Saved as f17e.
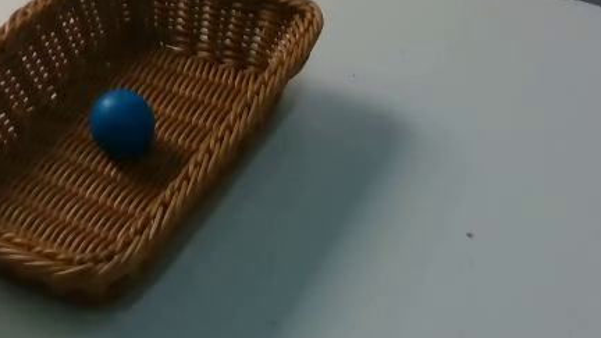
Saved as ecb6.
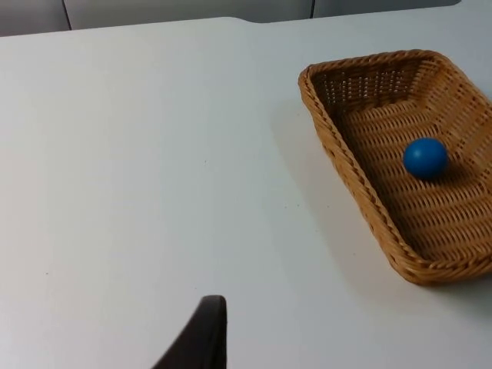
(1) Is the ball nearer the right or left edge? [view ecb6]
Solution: right
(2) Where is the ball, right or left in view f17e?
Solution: left
